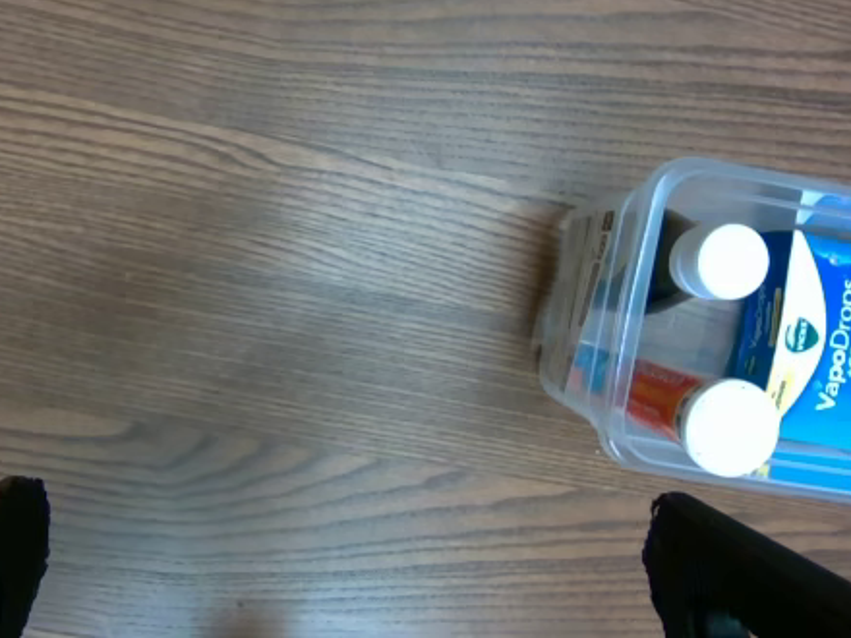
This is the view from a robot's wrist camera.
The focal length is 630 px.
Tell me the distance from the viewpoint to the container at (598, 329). Approximately 27.4 cm.
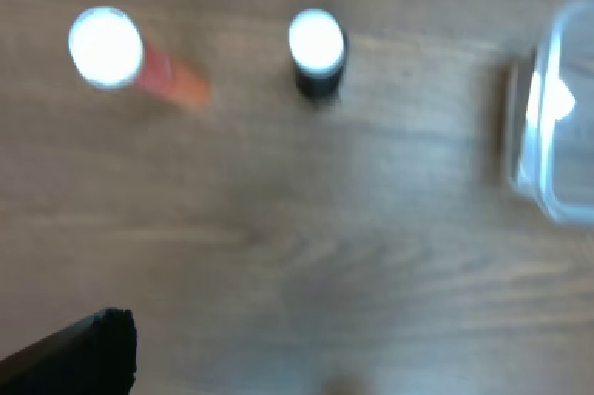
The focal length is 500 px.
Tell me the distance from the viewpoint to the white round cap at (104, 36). Approximately 24.4 cm.
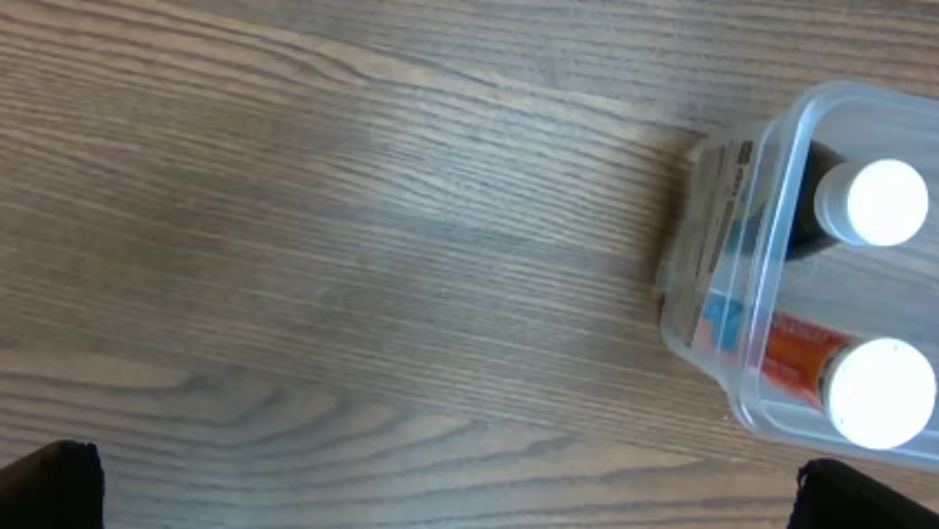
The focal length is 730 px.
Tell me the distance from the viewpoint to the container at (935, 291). Approximately 37.3 cm.
